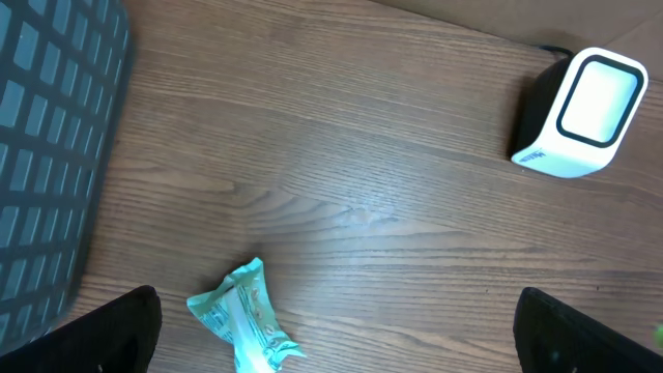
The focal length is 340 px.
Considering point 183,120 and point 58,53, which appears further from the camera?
point 183,120

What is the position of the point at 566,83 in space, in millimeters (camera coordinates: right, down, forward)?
(241, -108, 344)

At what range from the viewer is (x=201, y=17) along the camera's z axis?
385 millimetres

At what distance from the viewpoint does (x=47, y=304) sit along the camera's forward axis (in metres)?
0.276

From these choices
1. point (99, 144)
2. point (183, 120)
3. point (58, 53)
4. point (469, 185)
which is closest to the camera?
point (58, 53)

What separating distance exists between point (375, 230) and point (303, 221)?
83 millimetres

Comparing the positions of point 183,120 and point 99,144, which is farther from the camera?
point 183,120

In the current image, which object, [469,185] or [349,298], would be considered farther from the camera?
[469,185]

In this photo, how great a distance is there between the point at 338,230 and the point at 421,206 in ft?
0.334

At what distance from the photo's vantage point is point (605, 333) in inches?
2.60

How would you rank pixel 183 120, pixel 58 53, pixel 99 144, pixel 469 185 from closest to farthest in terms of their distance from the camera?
pixel 58 53, pixel 99 144, pixel 183 120, pixel 469 185

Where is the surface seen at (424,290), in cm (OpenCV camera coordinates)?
(10.5, 11.8, 38.4)

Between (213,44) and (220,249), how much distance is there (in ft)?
0.765

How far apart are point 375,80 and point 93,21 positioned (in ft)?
0.916

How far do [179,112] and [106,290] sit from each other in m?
0.201

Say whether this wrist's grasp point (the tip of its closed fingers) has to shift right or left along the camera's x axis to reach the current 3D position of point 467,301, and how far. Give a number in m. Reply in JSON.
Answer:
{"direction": "right", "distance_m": 0.035}

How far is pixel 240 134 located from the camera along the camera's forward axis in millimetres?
376

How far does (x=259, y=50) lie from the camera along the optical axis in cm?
39.0

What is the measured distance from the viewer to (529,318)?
90 mm

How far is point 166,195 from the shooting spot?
14.12 inches

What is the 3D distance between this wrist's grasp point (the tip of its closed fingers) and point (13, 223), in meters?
0.237

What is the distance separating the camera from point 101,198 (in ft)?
1.146

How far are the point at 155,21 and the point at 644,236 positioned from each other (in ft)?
2.146

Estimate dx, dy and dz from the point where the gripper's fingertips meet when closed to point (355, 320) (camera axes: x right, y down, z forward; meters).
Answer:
(0.026, 0.113, 0.275)

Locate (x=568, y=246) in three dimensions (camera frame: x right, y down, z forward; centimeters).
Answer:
(29.2, 7.4, 41.4)

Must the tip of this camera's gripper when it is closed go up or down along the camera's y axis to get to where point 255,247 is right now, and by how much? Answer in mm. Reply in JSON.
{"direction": "down", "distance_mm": 32}

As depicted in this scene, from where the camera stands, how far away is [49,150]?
0.236 m
